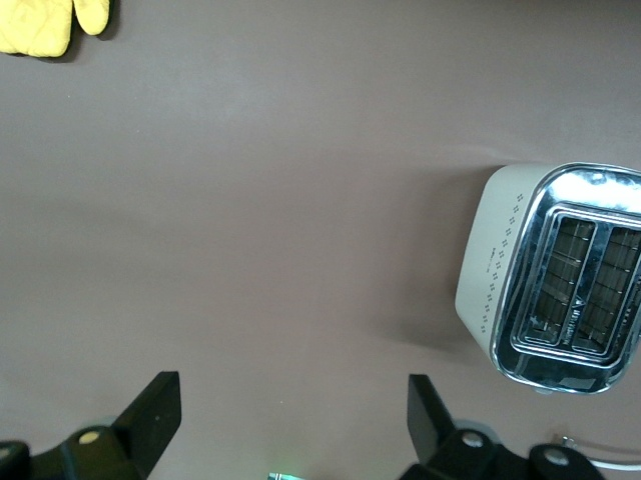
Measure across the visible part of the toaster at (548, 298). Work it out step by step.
True span ≈ 24.8 cm
Edge pixels: (548, 165), (548, 391)
Span in pixels = 391 - 165 = 226 px
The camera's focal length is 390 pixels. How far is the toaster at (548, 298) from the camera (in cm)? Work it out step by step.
Depth = focal length × true span / span in pixels = 390 × 24.8 / 226 = 42.8 cm
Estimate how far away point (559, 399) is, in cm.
61.5
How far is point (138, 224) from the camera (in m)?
0.611
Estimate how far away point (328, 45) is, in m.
0.541
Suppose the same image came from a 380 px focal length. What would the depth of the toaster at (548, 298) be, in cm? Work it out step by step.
Depth = focal length × true span / span in pixels = 380 × 24.8 / 226 = 41.7 cm
